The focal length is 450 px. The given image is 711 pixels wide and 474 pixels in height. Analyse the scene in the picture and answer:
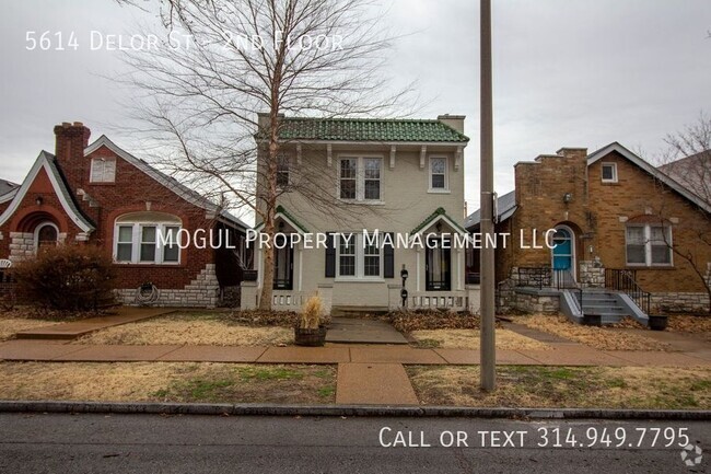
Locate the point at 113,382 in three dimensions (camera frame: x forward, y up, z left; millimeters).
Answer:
(6398, -2068, 3444)

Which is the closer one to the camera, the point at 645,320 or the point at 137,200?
the point at 645,320

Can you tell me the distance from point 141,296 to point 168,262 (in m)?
1.58

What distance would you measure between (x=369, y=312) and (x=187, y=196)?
7.78 metres

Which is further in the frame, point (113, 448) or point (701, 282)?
point (701, 282)

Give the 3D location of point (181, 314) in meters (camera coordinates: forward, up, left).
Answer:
(14.48, -2.50, 5.61)

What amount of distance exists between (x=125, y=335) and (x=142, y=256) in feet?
27.2

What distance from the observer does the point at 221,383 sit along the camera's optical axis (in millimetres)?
6508

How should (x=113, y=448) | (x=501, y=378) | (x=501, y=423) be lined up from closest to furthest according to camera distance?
(x=113, y=448), (x=501, y=423), (x=501, y=378)

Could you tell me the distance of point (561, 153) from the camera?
18.2 metres

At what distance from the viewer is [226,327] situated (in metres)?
11.3

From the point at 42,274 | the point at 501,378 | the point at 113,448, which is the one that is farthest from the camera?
the point at 42,274

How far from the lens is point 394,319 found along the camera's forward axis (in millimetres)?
13672

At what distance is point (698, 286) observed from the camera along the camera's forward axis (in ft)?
59.1

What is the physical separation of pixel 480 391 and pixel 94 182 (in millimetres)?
16984

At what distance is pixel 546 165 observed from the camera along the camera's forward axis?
709 inches

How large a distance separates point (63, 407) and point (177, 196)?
12.5 m

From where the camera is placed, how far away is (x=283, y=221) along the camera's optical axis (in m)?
16.5

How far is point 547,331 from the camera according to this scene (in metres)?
12.5

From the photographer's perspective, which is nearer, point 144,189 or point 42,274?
point 42,274

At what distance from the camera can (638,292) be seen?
16641 mm

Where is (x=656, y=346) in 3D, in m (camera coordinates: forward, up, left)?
(10.30, -2.50, -6.90)

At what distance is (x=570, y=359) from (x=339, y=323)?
6.26 meters
